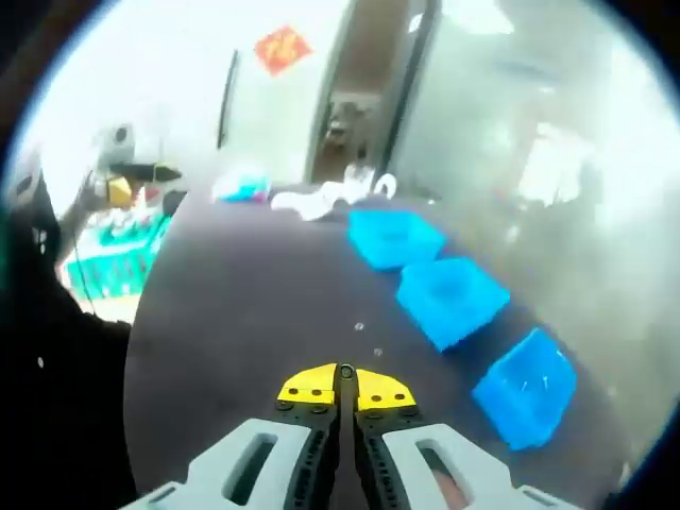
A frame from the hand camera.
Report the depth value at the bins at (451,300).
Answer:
roughly 35 cm
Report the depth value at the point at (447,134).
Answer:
roughly 55 cm
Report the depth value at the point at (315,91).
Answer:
roughly 124 cm
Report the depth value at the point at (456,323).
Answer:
roughly 23 cm
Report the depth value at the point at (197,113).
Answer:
roughly 104 cm
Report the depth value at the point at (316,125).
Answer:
roughly 141 cm
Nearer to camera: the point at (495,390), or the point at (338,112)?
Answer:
the point at (495,390)
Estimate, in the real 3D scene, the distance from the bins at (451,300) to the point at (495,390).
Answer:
roughly 19 cm
